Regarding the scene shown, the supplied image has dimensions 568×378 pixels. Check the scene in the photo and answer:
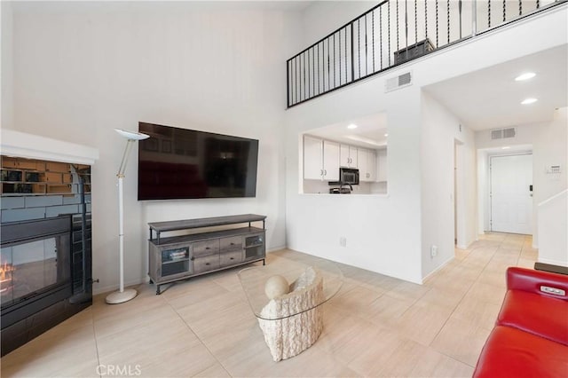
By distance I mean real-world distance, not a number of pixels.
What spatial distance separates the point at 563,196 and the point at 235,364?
4605mm

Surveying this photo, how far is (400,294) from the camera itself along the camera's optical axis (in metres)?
2.51

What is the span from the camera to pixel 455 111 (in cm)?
360

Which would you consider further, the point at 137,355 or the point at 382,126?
the point at 382,126

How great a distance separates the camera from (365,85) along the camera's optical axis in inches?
127

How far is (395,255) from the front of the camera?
9.66 feet

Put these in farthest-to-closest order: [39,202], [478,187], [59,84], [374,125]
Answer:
[478,187]
[374,125]
[59,84]
[39,202]

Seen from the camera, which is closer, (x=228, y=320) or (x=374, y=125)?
(x=228, y=320)

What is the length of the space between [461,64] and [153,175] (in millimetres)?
3540

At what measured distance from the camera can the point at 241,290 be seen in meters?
2.62

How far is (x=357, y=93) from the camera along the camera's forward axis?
333cm

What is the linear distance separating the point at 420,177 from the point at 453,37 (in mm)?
3232

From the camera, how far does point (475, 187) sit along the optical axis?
5113mm

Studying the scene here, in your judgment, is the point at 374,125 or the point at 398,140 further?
the point at 374,125

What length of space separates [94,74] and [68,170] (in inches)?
47.2

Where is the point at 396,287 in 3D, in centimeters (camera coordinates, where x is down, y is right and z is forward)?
(112, 128, 268)

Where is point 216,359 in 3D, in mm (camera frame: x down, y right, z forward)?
(1145, -455, 1573)

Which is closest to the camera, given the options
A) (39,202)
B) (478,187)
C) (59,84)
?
(39,202)

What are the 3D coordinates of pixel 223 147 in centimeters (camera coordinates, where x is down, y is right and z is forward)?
(-59, -87, 337)

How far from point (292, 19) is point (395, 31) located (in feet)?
6.52

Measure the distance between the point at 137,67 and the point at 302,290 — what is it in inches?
123

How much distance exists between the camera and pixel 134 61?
9.27ft

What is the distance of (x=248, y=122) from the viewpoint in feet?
12.9
